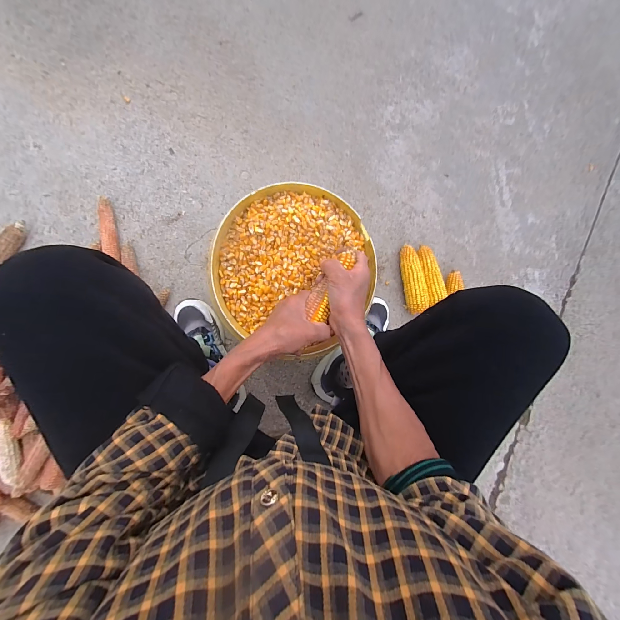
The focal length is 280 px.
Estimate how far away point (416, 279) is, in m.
0.671
